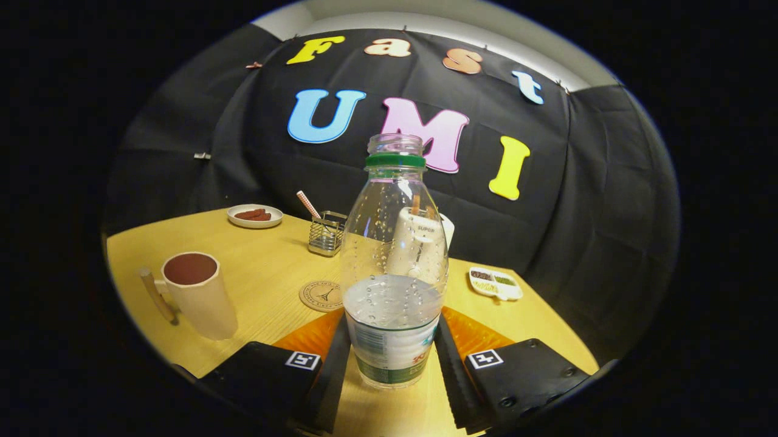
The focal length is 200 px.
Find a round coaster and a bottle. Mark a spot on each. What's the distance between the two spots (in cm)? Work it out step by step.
Round coaster: pixel (320, 293), depth ≈ 29.1 cm
Bottle: pixel (395, 250), depth ≈ 9.0 cm
Offset across the image ≈ 16.5 cm
Depth offset = 29.1 − 9.0 = 20.1 cm
Distance = √(offset across the image² + depth offset²) = √(16.5² + 20.1²) = 26.0 cm
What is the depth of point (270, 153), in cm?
71.0
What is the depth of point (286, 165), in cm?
71.9
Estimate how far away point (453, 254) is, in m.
0.77
